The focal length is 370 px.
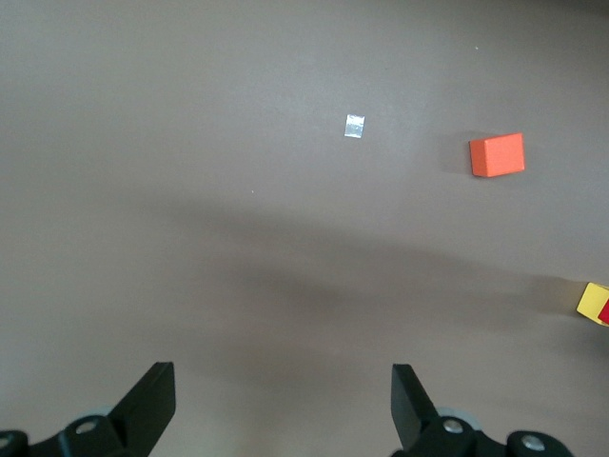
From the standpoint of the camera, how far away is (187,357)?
0.597 m

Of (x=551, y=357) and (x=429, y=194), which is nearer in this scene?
(x=429, y=194)

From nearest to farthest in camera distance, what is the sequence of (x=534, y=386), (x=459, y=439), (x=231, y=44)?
1. (x=459, y=439)
2. (x=231, y=44)
3. (x=534, y=386)

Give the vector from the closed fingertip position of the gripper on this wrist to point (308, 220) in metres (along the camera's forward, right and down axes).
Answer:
(0.384, 0.012, -0.080)

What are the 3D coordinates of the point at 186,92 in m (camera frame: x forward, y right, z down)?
(0.512, -0.170, -0.195)

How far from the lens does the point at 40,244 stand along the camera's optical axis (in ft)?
1.839

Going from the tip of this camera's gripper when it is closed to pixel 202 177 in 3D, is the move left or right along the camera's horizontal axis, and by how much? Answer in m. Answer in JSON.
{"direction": "left", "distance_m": 0.143}

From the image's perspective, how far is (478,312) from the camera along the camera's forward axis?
22.62 inches

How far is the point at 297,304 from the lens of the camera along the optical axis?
575 millimetres

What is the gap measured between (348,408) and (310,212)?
33.6 cm

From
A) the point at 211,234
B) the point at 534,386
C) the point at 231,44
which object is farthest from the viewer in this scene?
the point at 534,386

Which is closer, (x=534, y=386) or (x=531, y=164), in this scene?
(x=531, y=164)

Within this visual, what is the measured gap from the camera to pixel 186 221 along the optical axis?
0.550 m

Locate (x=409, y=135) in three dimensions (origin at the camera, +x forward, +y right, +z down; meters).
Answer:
(0.521, 0.145, -0.137)

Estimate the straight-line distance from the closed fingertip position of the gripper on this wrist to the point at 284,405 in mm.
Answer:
503

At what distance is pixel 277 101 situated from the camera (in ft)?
1.685

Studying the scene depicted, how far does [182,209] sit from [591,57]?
608mm

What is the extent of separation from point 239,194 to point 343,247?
6.83 inches

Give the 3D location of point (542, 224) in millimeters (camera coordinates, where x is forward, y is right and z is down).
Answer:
(545, 350, -13)

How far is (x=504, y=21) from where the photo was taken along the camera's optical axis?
48.9 centimetres

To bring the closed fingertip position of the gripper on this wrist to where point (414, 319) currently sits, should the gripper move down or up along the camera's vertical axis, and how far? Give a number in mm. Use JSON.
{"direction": "down", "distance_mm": 74}

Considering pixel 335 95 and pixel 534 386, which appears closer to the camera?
pixel 335 95

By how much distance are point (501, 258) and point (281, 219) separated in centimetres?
33.9

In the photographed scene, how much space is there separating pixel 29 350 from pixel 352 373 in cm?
53.0

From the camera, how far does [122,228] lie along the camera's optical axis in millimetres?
554

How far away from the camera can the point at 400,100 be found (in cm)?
51.2

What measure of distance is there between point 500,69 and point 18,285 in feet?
2.578
